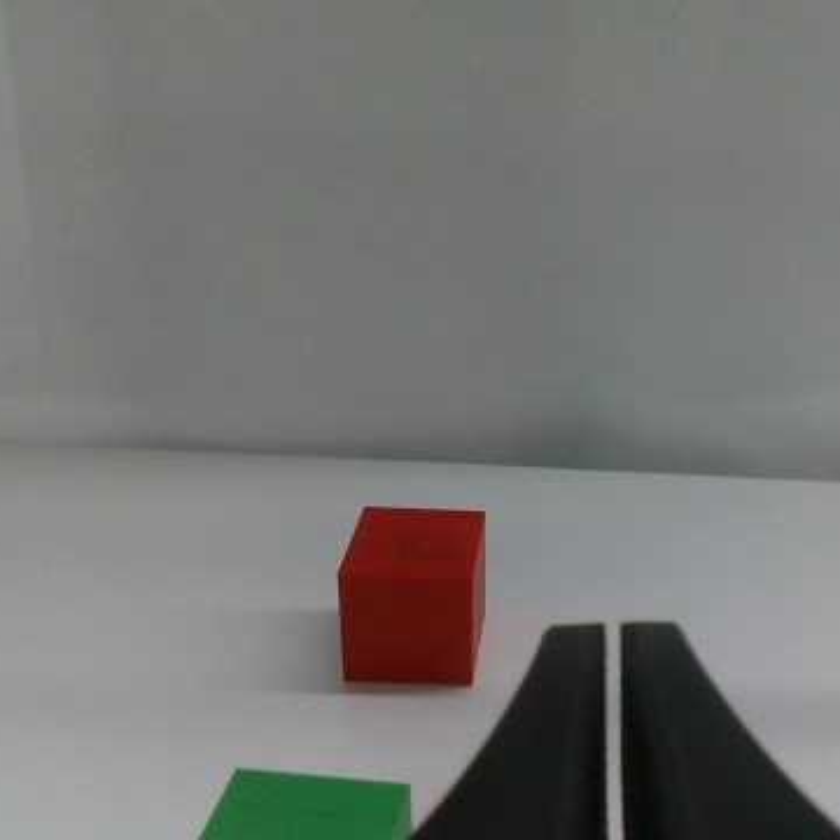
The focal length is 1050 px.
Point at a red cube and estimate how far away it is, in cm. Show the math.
Position in the image: (416, 556)
Endpoints: (408, 682), (414, 510)
Span in pixels = √((414 − 408)² + (682 − 510)²) = 172 px
True span ≈ 6.7 cm
Depth = focal length × true span / span in pixels = 1050 × 6.7 / 172 = 40.9 cm
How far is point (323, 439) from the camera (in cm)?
59.6
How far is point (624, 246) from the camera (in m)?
0.55
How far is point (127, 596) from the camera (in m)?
0.46
